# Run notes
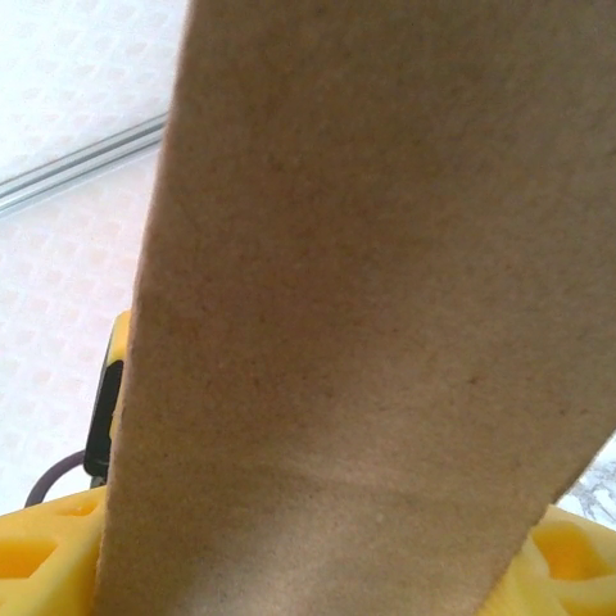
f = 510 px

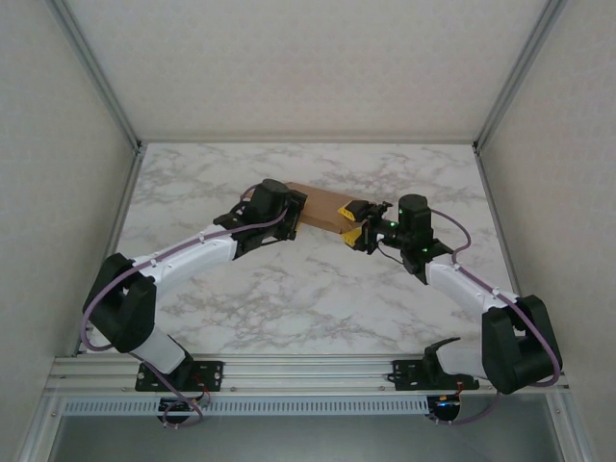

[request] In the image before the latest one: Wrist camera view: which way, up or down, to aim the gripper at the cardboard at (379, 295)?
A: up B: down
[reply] A
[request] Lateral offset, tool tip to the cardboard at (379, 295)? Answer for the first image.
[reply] 0.010 meters to the right
